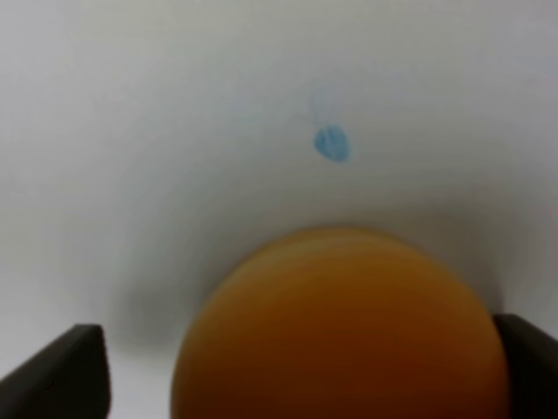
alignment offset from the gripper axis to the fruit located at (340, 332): Right: 7 mm, then up: 18 mm.
